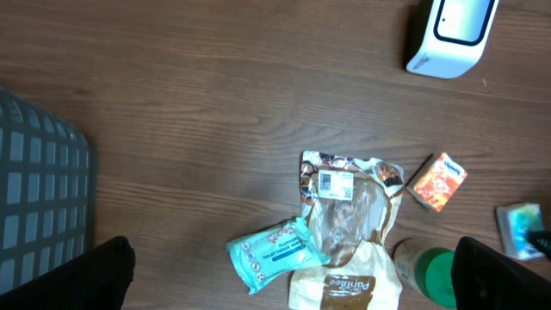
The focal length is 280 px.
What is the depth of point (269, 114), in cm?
42.6
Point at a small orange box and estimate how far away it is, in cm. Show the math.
Pixel: (433, 186)
Edges: (421, 202), (454, 161)
Span in pixels = sqrt((454 - 421)^2 + (202 - 161)^2) = 53 px
Physical span: about 7.8 cm
Distance = focal length * physical span / span in pixels = 280 * 7.8 / 53 = 41.2 cm
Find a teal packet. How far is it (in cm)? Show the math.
Pixel: (276, 251)
Edges: (236, 270), (312, 238)
Span in pixels = sqrt((312 - 236)^2 + (270 - 238)^2) = 82 px
Physical span: about 11.4 cm
Distance = focal length * physical span / span in pixels = 280 * 11.4 / 82 = 38.9 cm
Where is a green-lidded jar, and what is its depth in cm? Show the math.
Pixel: (424, 259)
Edges: (419, 291), (442, 247)
Span in pixels = sqrt((442 - 419)^2 + (291 - 247)^2) = 50 px
Physical span: about 6.1 cm
Distance = focal length * physical span / span in pixels = 280 * 6.1 / 50 = 34.2 cm
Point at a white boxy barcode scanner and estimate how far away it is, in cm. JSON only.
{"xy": [452, 21], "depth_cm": 38.2}
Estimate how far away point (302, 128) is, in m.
0.43
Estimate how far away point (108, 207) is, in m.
0.40
